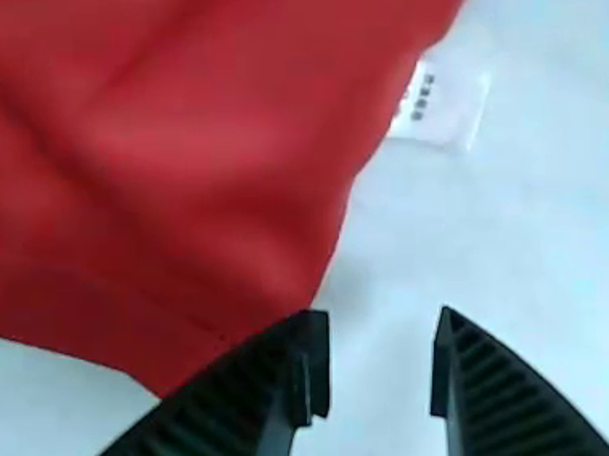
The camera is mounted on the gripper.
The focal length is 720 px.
Operator: Next, the distance between the red shirt @ [126, 57] and point [270, 223]. Answer in centimetres.
Robot: 3.7 cm
Operator: Next, the distance between point [309, 171] and point [37, 222]. Answer in centimetres.
Robot: 5.0 cm
Operator: Next, the distance between point [47, 159] and point [243, 358]. Answer in centimetres.
Robot: 4.9 cm
Operator: Next, the distance between point [270, 276] and point [95, 113]. Answer in centimetres.
Robot: 4.2 cm
